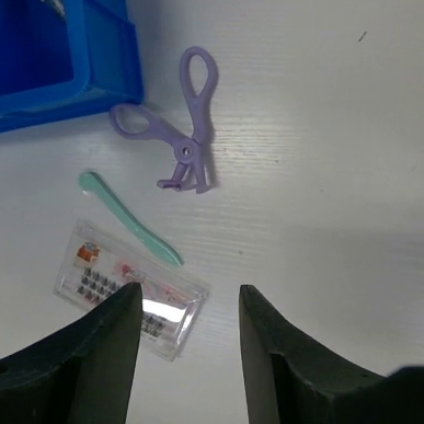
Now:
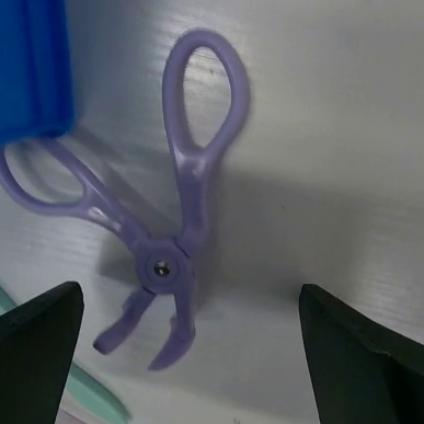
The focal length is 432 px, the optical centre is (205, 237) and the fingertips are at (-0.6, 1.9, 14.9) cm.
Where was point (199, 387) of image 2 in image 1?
[217, 233]
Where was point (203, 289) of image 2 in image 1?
[210, 169]
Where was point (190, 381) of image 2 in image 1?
[212, 230]
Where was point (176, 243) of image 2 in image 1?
[191, 138]
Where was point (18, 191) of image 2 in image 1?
[120, 130]
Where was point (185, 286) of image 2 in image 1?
[198, 158]
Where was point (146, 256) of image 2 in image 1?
[178, 146]
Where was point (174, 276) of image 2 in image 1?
[192, 153]
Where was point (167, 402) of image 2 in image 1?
[201, 247]
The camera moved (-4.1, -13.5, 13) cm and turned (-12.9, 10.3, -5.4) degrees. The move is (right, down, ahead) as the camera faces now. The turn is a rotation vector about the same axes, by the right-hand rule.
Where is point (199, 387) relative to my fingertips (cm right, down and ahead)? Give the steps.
Same point in image 1: (217, 233)
Lens distortion: small
Without the rotation = (217, 233) rotated by (12.9, -10.3, 5.4) degrees = (143, 131)
Shift in y = 131 - 387 = -256 px
Pixels from centre = 131 - 237 = -106 px
Depth = (focal length * move down - pixels from centre * move ahead) / shift = (432 * (-13.5) - (-106) * 13) / (-256) = (-5832 - (-1378)) / (-256) = -4454 / (-256) = 17.4 cm
Right of the camera = (x - centre x) * depth / focal length = (199 - 205) * 17.4 / 432 = -0.2 cm
Down from the camera = (y - centre y) * depth / focal length = (387 - 237) * 17.4 / 432 = 6.0 cm
From the fingertips = (right, down, depth) - fingertips = (-0.2, 6.0, 17.4) - (-0.6, 1.9, 14.9) = (0.4, 4.1, 2.5) cm
Between the fingers? no
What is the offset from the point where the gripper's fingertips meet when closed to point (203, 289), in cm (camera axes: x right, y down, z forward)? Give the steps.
Same point in image 1: (210, 169)
Lens distortion: small
Without the rotation = (210, 169) rotated by (12.9, -10.3, 5.4) degrees = (141, 59)
Shift in y = 59 - 289 = -230 px
Pixels from centre = 59 - 237 = -178 px
Depth = (focal length * move down - pixels from centre * move ahead) / shift = (432 * (-13.5) - (-178) * 13) / (-230) = (-5832 - (-2314)) / (-230) = -3518 / (-230) = 15.3 cm
Right of the camera = (x - centre x) * depth / focal length = (203 - 205) * 15.3 / 432 = -0.1 cm
Down from the camera = (y - centre y) * depth / focal length = (289 - 237) * 15.3 / 432 = 1.8 cm
From the fingertips = (right, down, depth) - fingertips = (-0.1, 1.8, 15.3) - (-0.6, 1.9, 14.9) = (0.5, -0.1, 0.4) cm
Between the fingers? yes
